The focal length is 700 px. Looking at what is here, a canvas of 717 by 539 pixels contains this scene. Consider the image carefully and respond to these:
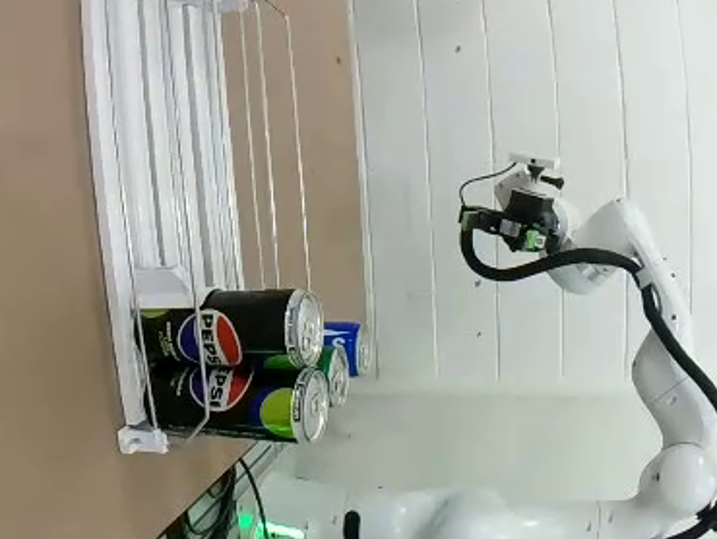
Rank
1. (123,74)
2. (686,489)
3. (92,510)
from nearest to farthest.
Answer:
1. (92,510)
2. (123,74)
3. (686,489)

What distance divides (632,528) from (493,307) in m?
1.216

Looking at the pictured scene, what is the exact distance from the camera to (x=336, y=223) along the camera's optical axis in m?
1.021

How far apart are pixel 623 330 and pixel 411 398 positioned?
2.263 feet

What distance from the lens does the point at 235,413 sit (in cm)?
49.2

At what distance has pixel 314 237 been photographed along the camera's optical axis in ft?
3.068

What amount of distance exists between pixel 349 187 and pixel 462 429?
1.265m

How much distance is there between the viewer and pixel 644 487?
91.7 centimetres

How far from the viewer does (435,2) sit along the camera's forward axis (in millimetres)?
1955

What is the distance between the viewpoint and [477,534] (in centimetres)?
91.5

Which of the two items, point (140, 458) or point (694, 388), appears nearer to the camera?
point (140, 458)

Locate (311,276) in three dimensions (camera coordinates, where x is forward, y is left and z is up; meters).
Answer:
(0.922, 0.062, -0.008)

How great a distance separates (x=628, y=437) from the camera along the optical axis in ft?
6.556

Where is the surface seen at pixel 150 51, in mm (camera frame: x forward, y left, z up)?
(545, 169, 183)

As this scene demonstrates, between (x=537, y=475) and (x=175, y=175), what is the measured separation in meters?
1.821

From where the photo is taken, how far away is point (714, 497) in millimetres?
879

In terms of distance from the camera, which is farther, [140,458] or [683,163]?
[683,163]

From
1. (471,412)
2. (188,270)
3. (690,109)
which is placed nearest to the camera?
(188,270)

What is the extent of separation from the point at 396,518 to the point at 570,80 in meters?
1.406

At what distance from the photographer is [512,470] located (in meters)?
2.112

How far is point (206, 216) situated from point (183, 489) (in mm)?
251

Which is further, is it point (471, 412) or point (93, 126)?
point (471, 412)

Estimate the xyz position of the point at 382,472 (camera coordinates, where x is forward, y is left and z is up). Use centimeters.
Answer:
(224.1, -8.3, -66.3)
